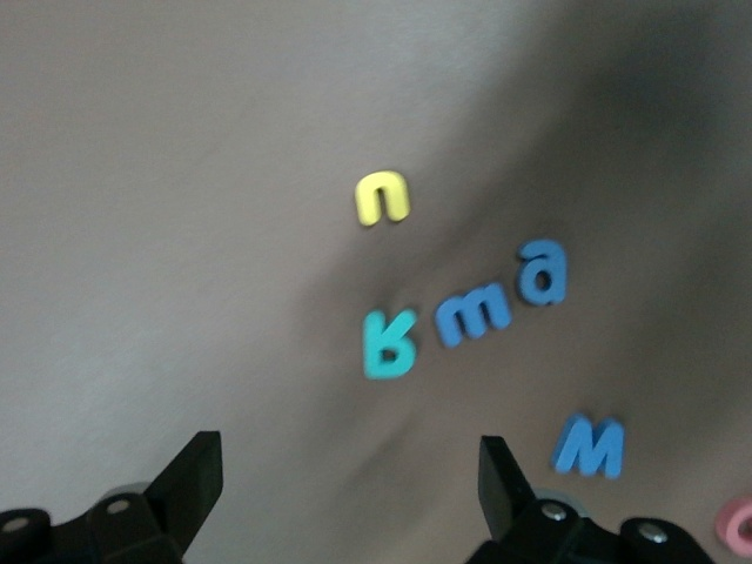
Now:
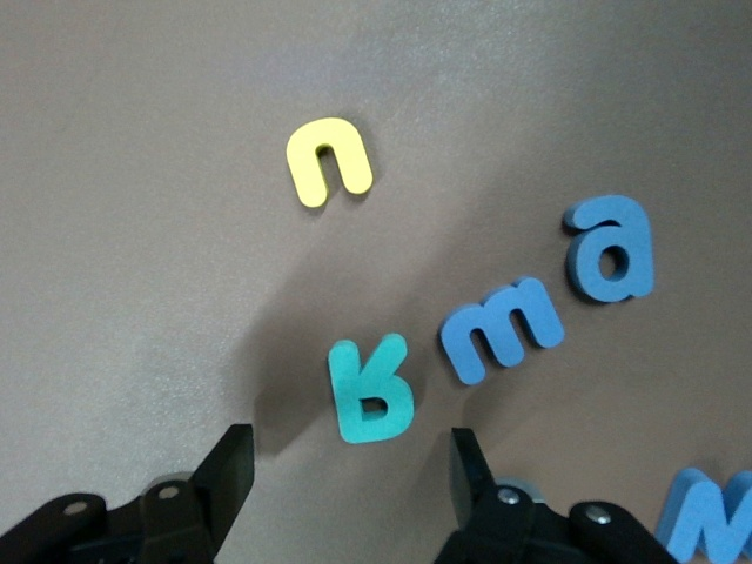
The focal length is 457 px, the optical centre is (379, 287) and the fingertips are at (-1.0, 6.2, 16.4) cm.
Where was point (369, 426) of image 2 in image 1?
[383, 368]
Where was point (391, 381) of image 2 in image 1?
[402, 340]
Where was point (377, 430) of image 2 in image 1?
[389, 371]
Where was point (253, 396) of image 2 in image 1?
[310, 339]
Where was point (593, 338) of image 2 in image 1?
[527, 326]
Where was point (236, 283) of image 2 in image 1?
[312, 265]
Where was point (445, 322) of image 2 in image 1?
[440, 306]
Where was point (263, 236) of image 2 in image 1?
[332, 238]
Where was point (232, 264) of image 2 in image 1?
[311, 252]
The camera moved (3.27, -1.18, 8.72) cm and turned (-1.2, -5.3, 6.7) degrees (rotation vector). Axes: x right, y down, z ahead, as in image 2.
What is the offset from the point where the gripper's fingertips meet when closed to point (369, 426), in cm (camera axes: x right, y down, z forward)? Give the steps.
Match in image 1: (383, 368)
Lens distortion: small
With the camera's turn undone = (383, 368) rotated by (1.2, 5.3, -6.7) degrees = (434, 355)
Shift in y = 355 - 426 = -71 px
Pixels from centre = 355 - 287 = 68 px
Depth = (focal length · move down - pixels from centre · move ahead) / shift = (457 · (-1.18) - 68 · 8.72) / (-71) = (-539.26 - 592.96) / (-71) = -1132.22 / (-71) = 15.9 cm
Right of the camera = (x - centre x) · depth / focal length = (369 - 379) · 15.9 / 457 = -0.3 cm
Down from the camera = (y - centre y) · depth / focal length = (426 - 287) · 15.9 / 457 = 4.8 cm
Offset = (right, down, depth) - fingertips = (-0.3, 4.8, 15.9) - (-1.0, 6.2, 16.4) = (0.7, -1.4, -0.5) cm
Between the fingers? maybe
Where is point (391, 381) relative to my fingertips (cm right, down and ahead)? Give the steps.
Match in image 1: (402, 340)
Lens distortion: small
With the camera's turn undone = (402, 340) rotated by (1.2, 5.3, -6.7) degrees = (450, 325)
Shift in x = 450 - 391 = 59 px
Pixels from centre = 450 - 379 = 71 px
Depth = (focal length · move right - pixels from centre · move ahead) / shift = (457 · 3.27 - 71 · 8.72) / 59 = (1494.39 - 619.12) / 59 = 875.27 / 59 = 14.8 cm
Right of the camera = (x - centre x) · depth / focal length = (391 - 379) · 14.8 / 457 = 0.4 cm
Down from the camera = (y - centre y) · depth / focal length = (381 - 287) · 14.8 / 457 = 3.0 cm
Offset = (right, down, depth) - fingertips = (0.4, 3.0, 14.8) - (-1.0, 6.2, 16.4) = (1.4, -3.2, -1.6) cm
Between the fingers? no
